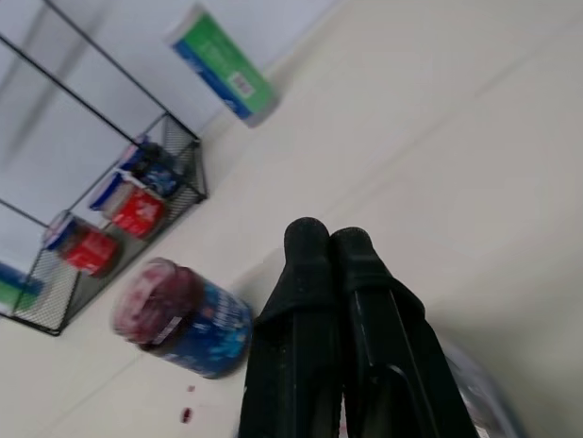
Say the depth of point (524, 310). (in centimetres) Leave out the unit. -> 16.0
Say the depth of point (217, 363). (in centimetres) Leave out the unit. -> 23.9
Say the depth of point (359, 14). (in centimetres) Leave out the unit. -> 46.8
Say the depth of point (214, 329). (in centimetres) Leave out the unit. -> 23.2
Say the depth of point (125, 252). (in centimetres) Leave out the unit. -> 50.5
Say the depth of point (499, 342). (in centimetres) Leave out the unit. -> 15.8
